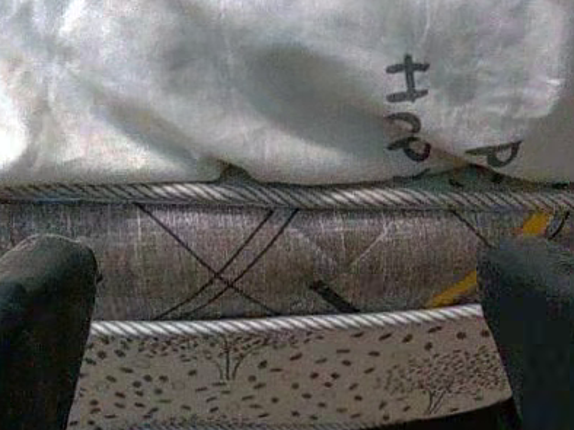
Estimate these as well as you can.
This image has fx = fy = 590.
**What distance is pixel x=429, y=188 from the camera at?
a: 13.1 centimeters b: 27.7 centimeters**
b

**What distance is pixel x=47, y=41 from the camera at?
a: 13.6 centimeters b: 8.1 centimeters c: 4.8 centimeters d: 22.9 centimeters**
d

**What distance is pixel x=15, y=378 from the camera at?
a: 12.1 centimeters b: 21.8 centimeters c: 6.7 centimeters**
c

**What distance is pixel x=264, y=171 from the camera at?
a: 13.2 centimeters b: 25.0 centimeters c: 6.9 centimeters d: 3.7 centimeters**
b

